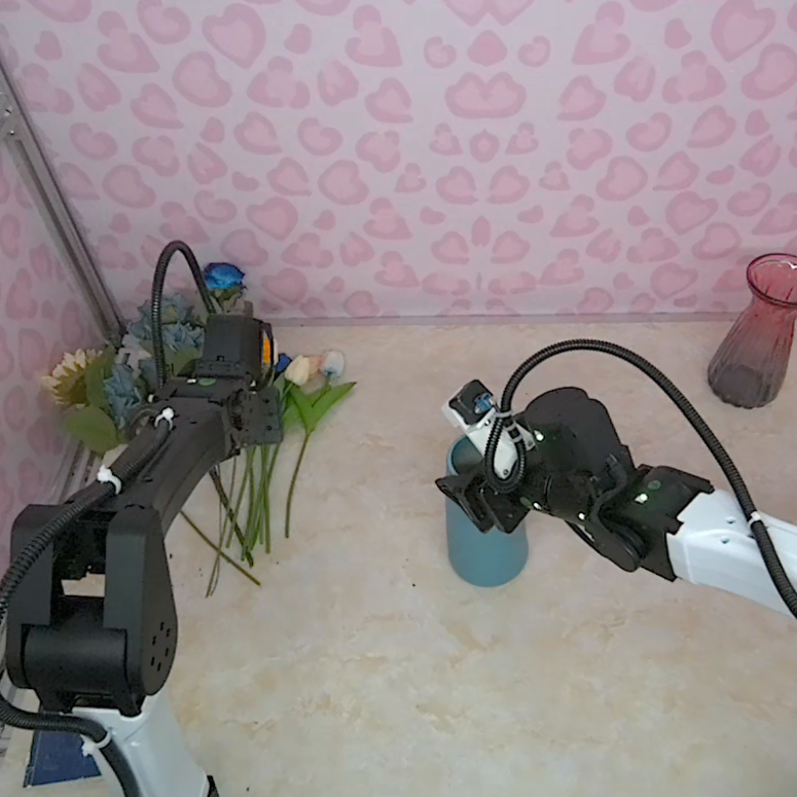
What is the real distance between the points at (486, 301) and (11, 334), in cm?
67.9
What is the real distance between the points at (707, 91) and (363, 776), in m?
0.909
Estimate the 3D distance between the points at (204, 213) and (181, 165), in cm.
8.0
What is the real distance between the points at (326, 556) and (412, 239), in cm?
48.0
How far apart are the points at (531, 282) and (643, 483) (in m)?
0.625
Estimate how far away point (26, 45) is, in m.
0.914
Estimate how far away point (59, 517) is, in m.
0.503
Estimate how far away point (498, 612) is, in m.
0.923
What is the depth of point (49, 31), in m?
0.900
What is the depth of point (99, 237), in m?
1.137
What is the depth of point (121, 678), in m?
0.494
